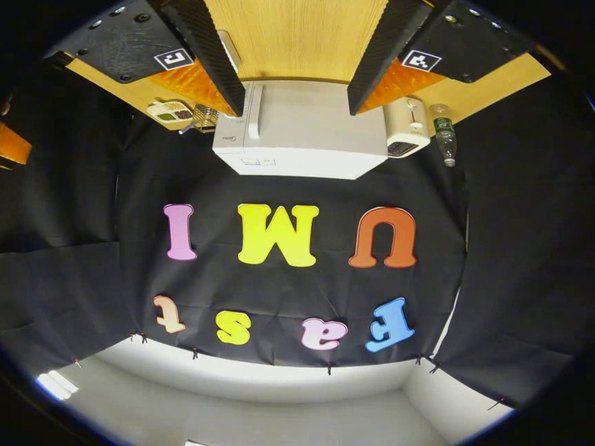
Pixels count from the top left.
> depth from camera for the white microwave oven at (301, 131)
Depth: 17.0in.
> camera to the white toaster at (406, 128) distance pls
17.8in, roughly.
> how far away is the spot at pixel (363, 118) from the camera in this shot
I'd say 17.2in.
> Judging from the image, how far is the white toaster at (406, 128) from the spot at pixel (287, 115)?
I get 11.6in.
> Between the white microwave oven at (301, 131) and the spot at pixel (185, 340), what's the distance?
Looks like 50.7in.
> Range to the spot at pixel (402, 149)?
Roughly 22.3in.
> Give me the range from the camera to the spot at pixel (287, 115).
Estimated at 17.0in.
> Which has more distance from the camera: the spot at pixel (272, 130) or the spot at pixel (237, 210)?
The spot at pixel (237, 210), I'd say.
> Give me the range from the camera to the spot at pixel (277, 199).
Depth: 35.0in.
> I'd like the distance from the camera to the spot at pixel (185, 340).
Approximately 38.1in.
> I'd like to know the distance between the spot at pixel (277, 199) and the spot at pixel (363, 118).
Best guess: 21.1in.
